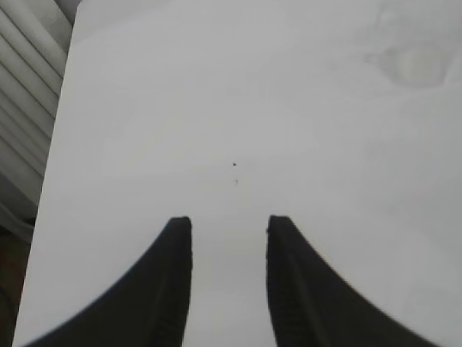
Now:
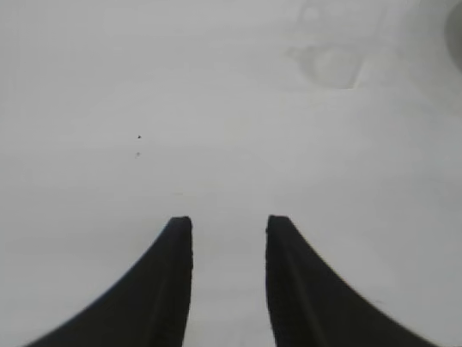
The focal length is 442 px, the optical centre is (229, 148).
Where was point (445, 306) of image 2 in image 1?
out of view
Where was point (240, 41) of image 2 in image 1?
[314, 57]
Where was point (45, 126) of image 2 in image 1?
[142, 168]
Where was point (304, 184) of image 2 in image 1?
[411, 192]
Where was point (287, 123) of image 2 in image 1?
[379, 131]
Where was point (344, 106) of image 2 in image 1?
[437, 106]
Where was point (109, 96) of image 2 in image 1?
[196, 131]
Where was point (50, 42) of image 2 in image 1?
[132, 88]
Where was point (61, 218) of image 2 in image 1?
hidden
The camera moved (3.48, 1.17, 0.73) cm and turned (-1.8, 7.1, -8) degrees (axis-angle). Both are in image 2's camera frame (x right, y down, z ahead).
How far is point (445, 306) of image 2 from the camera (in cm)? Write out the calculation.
In image 1: out of view, so can't triangulate
Depth ≈ 33.1 cm
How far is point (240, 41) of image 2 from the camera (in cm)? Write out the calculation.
In image 1: (314, 57)
Lens distortion: small
Corrected for the turn = (314, 57) rotated by (1.8, -7.1, 8) degrees = (271, 53)
Disparity in x = 271 - 240 = 31 px
Pixels from centre = 271 - 229 = 42 px
Depth = (focal length × move right - pixels from centre × move ahead) / disparity = (442 × 3.48 - 42 × 0.73) / 31 = (1538.16 - 30.66) / 31 = 1507.5 / 31 = 48.6 cm
